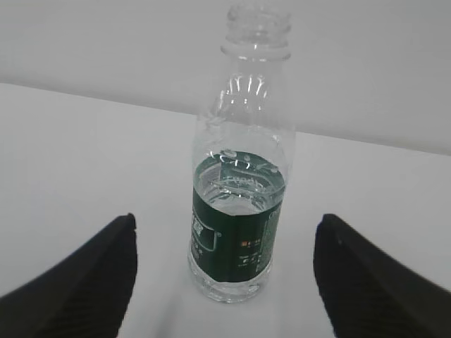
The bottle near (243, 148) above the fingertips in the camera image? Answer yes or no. yes
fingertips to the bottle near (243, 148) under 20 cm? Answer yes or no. yes
